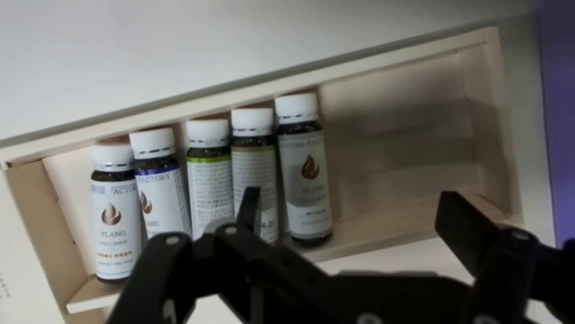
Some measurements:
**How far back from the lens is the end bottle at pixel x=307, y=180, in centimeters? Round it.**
roughly 17 centimeters

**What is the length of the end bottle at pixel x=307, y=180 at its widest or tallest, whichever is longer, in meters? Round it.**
roughly 0.08 meters

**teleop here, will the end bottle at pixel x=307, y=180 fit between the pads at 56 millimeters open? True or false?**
true

